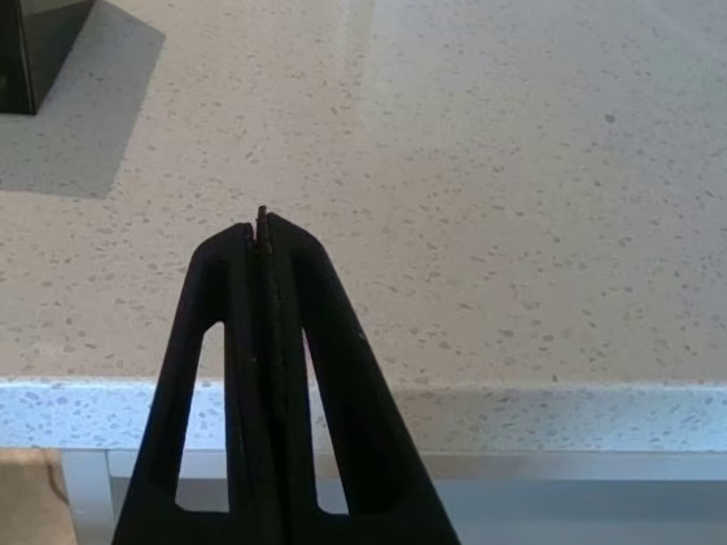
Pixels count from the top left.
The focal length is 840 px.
### Work out how far point 404,143 is from the camera's viewpoint.
A) 16.0 centimetres
B) 36.4 centimetres
C) 24.1 centimetres
B

### Please report the distance between the lens and point 495,0.
A) 13.6 centimetres
B) 45.8 centimetres
C) 25.0 centimetres
B

### What's the distance to point 277,34 from the camera position?
A) 21.9 centimetres
B) 78.6 centimetres
C) 41.4 centimetres
D) 11.5 centimetres
C

### what is the distance from camera to point 167,69 minus the distance to point 690,326
A) 4.1 centimetres
B) 6.8 centimetres
B

### What is the direct line distance between point 277,34 and point 167,69?
A) 1.4 centimetres
B) 3.7 centimetres
C) 6.1 centimetres
D) 2.3 centimetres
C

